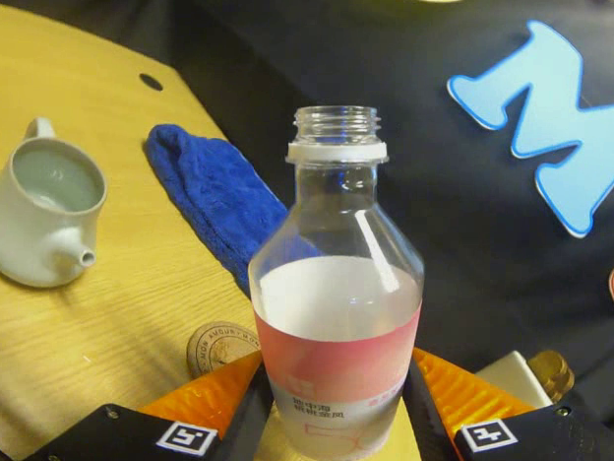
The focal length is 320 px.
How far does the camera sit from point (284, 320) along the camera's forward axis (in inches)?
3.35

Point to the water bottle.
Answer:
(336, 288)

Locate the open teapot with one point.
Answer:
(40, 214)

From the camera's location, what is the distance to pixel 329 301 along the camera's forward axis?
0.267ft

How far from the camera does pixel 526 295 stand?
16.95 inches

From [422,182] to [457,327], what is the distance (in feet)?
0.959

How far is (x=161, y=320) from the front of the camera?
21.8cm

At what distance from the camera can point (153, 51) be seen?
64.4 centimetres

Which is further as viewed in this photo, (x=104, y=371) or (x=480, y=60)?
(x=480, y=60)

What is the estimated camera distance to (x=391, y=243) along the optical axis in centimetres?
8.9

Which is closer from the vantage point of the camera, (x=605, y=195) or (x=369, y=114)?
(x=369, y=114)

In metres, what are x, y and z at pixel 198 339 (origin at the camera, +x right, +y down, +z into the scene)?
(-0.087, 0.097, 0.225)

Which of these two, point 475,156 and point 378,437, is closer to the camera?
point 378,437

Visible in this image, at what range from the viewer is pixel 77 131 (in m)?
0.286

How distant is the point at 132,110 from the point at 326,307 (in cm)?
51.6

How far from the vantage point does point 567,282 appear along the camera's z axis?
1.312 ft

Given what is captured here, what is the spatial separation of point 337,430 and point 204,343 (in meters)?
0.155

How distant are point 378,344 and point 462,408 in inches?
1.61

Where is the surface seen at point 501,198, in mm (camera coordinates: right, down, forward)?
(308, -56, 429)
